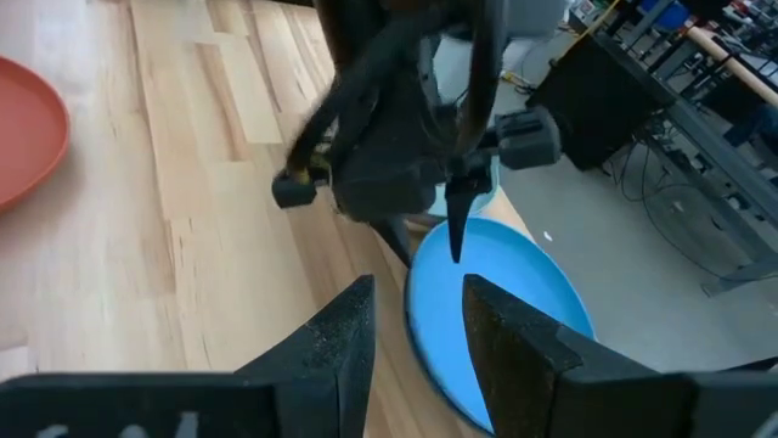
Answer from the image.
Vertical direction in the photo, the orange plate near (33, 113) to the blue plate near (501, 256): down.
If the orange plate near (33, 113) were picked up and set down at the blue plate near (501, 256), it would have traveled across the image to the right.
